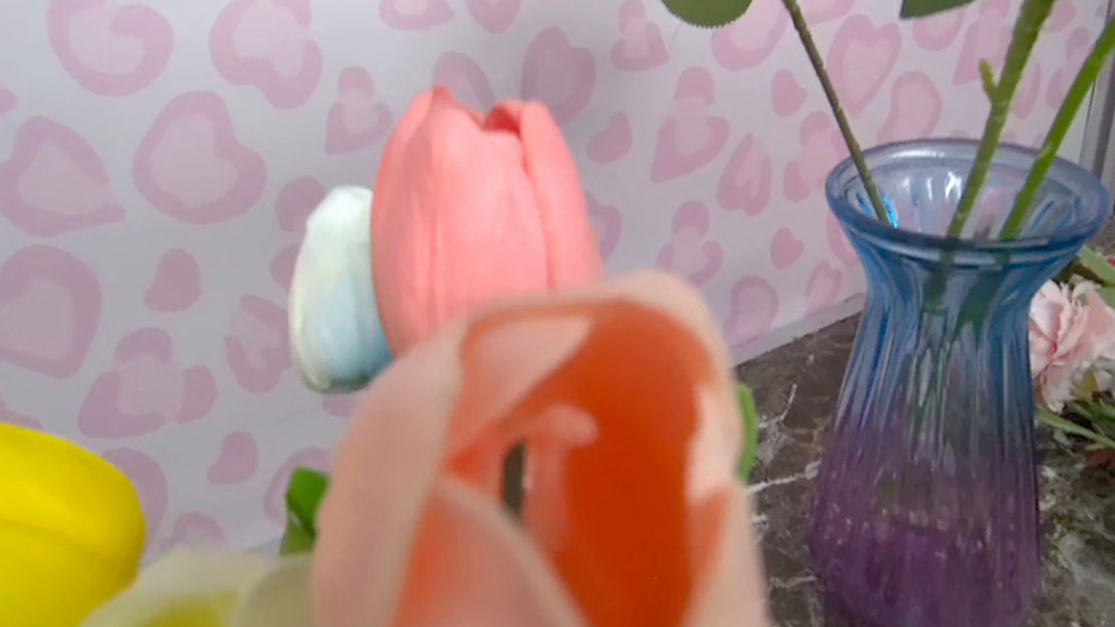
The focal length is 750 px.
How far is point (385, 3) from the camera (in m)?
0.45
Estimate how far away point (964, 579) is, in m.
0.35
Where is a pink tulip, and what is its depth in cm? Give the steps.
Location: (478, 198)
Opposite edges: (371, 239), (574, 163)
Span in pixels = sqrt((574 - 371)^2 + (239 - 163)^2) = 217 px
Physical span: about 3.1 cm
Distance from the camera = focal length * physical span / span in pixels = 750 * 3.1 / 217 = 10.7 cm
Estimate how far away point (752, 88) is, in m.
0.57
